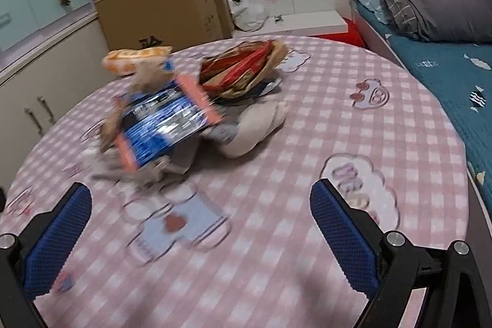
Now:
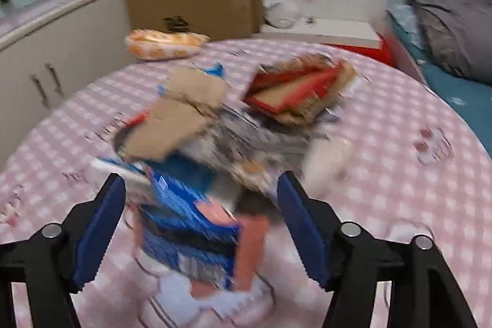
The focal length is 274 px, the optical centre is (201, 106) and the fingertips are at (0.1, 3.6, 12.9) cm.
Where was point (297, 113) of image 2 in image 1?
[238, 88]
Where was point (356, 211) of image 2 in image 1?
[294, 153]
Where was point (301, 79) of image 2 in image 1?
[239, 61]
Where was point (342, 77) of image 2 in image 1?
[274, 53]
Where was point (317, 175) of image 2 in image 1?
[249, 129]
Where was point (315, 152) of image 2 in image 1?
[248, 113]
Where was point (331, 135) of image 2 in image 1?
[270, 100]
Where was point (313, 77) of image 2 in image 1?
[248, 58]
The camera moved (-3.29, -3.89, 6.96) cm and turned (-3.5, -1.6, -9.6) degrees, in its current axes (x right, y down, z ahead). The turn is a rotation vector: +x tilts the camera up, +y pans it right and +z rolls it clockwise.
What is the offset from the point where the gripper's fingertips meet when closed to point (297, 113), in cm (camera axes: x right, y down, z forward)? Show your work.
In image 1: (238, 88)
Lens distortion: too large to triangulate
Depth by eye ≈ 23.2 cm
Right of the camera ≈ 8.5 cm
Down from the camera ≈ 0.7 cm
From the fingertips = (right, down, depth) − fingertips = (8.5, 0.7, 23.2) − (0.1, 3.6, 12.9) = (8.4, -2.9, 10.3) cm
Between the fingers? no
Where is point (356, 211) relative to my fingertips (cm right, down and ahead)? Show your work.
In image 1: (294, 153)
Lens distortion: too large to triangulate
Depth by eye ≈ 17.7 cm
Right of the camera ≈ 12.2 cm
Down from the camera ≈ 8.3 cm
From the fingertips = (right, down, depth) − fingertips = (12.2, 8.3, 17.7) − (0.1, 3.6, 12.9) = (12.1, 4.7, 4.8) cm
Between the fingers? no
